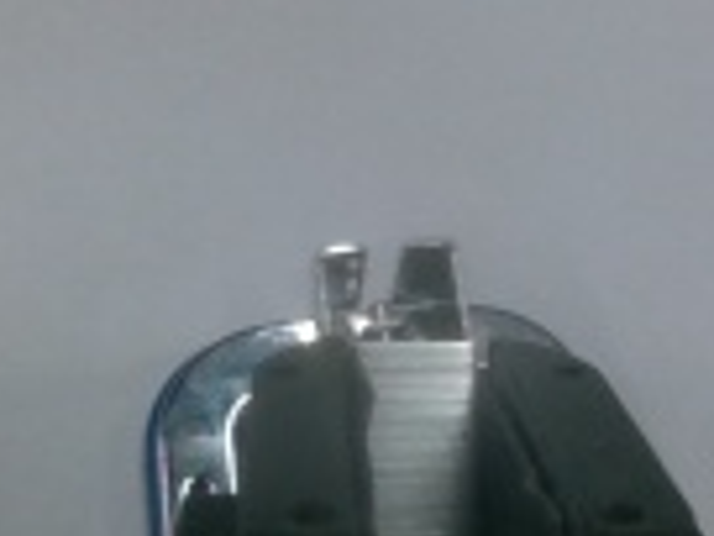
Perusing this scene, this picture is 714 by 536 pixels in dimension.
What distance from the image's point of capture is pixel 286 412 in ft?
0.295

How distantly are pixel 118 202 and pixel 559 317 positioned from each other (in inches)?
2.57

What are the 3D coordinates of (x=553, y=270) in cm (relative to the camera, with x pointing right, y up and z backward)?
(2.8, -0.1, -16.4)

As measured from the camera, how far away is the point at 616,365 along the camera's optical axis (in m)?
0.157

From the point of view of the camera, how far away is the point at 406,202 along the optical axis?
169 millimetres

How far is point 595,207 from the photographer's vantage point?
17.0cm

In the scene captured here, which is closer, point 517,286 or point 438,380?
point 438,380

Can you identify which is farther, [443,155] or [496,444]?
[443,155]

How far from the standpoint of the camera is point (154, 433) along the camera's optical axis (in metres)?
0.138

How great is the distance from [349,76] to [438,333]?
8.5 cm

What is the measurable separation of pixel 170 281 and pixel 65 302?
0.015 meters

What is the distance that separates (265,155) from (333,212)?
14 millimetres

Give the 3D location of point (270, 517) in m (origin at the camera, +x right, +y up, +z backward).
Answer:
(-0.006, -0.017, -0.075)

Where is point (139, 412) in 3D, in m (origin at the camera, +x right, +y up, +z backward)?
(-0.029, -0.019, -0.151)

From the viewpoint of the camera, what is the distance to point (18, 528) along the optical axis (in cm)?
14.3

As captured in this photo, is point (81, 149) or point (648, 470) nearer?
point (648, 470)

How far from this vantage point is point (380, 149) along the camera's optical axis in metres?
0.173

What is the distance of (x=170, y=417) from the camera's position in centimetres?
12.2

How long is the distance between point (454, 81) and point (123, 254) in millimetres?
58

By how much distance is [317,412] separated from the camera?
89 mm

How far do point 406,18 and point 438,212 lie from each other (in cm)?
3.6
